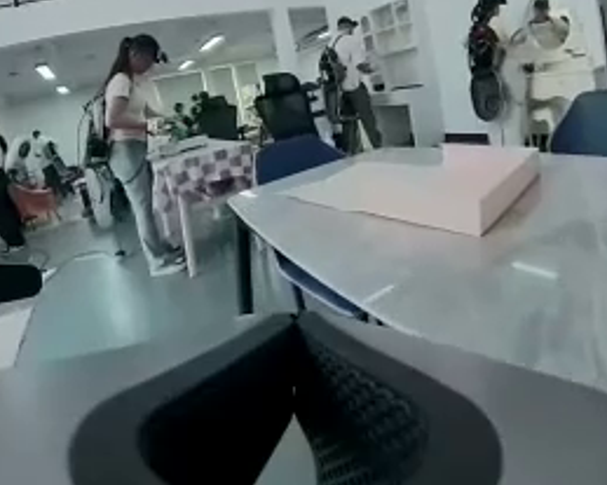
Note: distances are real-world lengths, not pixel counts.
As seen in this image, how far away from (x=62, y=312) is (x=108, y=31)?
3976 mm

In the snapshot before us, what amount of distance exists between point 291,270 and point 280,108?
1.583m

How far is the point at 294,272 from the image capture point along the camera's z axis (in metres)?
1.168

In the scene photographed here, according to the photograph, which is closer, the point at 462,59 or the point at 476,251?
the point at 476,251

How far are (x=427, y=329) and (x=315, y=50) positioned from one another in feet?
24.293

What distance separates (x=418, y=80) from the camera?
3916mm

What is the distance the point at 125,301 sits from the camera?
2.152 meters

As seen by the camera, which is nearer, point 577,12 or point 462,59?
point 577,12

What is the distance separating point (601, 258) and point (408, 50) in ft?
14.097

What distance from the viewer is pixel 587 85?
227.0 cm

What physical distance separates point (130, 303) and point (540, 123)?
3.710 meters

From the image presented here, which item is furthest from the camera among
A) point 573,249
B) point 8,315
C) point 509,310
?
point 8,315

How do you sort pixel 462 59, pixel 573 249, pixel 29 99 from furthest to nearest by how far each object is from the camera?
pixel 29 99 → pixel 462 59 → pixel 573 249

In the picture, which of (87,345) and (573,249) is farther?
(87,345)

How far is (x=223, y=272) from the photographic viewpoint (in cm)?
231.6

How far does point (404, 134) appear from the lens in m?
4.258

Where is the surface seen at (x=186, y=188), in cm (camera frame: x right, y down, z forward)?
(-67.5, -29.1, 197.2)

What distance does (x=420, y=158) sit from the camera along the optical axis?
3.280 feet

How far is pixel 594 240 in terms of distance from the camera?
0.412 meters

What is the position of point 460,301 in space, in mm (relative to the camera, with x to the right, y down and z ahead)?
(175, 71, 393)

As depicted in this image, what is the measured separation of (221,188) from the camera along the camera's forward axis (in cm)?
210.1

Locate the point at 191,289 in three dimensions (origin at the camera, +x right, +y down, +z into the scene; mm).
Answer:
(-686, 305, 2188)

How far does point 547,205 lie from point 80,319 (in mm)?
2319
